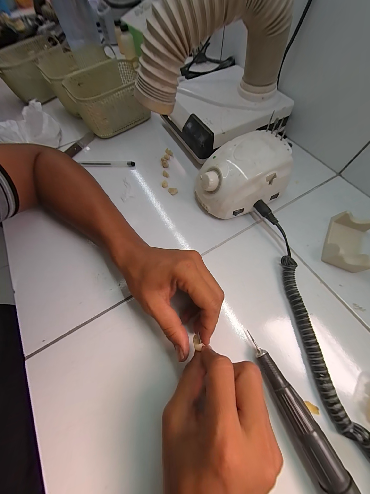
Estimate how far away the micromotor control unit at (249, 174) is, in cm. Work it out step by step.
Opposite edges: (195, 198), (291, 149)
Real span ≈ 17.7 cm
Span in pixels = √((291 − 195)² + (198 − 149)²) = 108 px
Focal length ≈ 170 px
Distance from the camera = focal length × real span / span in pixels = 170 × 17.7 / 108 = 27.9 cm
